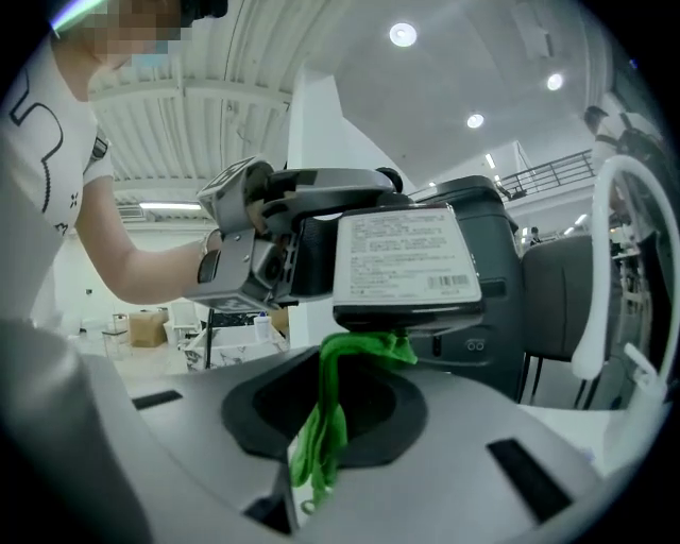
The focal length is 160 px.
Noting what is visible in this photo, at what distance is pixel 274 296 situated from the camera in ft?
0.463

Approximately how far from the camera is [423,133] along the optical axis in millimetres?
3205

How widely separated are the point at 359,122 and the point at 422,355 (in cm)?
480.1

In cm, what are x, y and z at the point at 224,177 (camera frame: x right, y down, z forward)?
(-10.7, -9.2, 12.9)

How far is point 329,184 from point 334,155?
63.0 cm

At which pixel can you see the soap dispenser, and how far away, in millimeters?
(404, 260), 84 millimeters

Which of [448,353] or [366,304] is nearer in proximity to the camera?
[366,304]

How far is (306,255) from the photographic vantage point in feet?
0.474

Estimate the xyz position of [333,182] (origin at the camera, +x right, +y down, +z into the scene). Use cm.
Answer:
(0.1, -7.1, 12.0)

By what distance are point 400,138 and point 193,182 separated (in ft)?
16.192

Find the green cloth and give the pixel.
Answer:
(318, 446)

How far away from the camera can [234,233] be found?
0.399 ft

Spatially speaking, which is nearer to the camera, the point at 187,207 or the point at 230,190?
the point at 230,190

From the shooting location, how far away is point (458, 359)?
1.203ft

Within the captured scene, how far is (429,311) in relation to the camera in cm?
7.2

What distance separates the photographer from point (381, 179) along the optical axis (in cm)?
12.2

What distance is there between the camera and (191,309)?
2.235 metres

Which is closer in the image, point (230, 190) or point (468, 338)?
point (230, 190)

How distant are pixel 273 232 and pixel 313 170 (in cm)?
6.6
